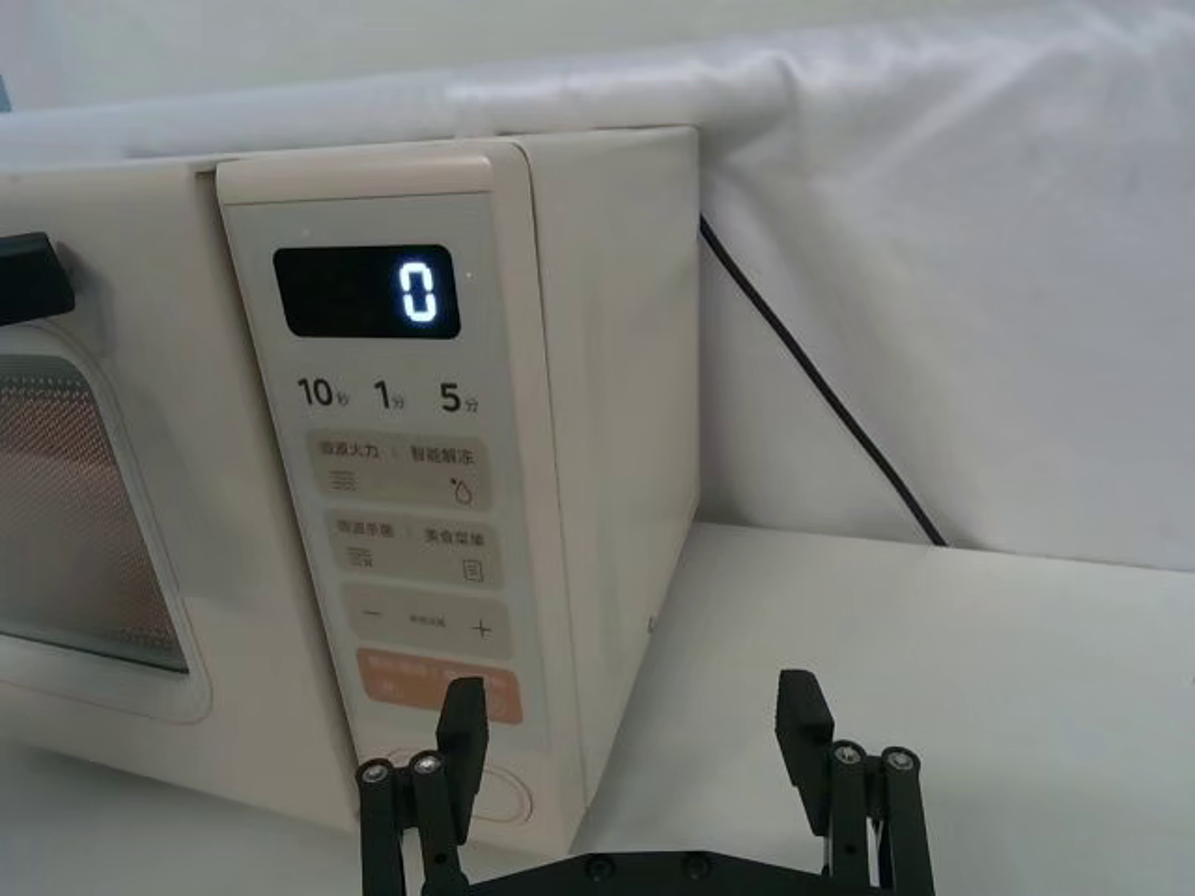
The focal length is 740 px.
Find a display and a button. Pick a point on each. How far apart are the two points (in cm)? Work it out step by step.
Display: pixel (342, 290), depth ~ 19.3 cm
Button: pixel (450, 624), depth ~ 23.1 cm
Gap in the image plane ~ 9.9 cm
Depth gap = 23.1 - 19.3 = 3.8 cm
Distance = sqrt(gap in the image plane**2 + depth gap**2) = sqrt(9.9**2 + 3.8**2) = 10.6 cm
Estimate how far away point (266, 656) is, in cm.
26.4
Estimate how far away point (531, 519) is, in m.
0.21
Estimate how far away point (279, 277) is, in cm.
19.7
